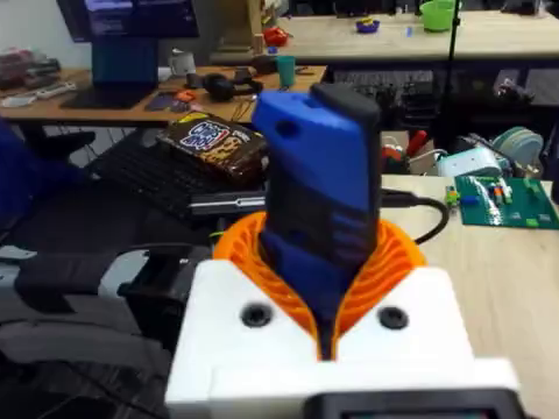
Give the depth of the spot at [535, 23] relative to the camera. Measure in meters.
2.198 m
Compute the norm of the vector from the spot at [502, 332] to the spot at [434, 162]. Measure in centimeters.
62.2 cm
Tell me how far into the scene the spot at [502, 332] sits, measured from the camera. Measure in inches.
20.9 in
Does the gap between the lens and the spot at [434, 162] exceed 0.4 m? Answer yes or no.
Yes
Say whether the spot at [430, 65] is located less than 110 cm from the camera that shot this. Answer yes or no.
No
